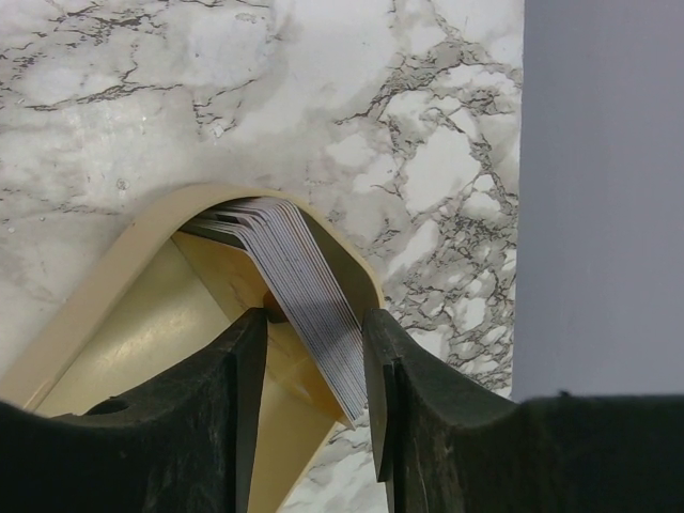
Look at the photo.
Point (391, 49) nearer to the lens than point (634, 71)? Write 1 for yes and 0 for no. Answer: 1
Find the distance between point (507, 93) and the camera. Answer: That's 10.5 inches.
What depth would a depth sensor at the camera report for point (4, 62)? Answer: I'd say 5.2 inches.
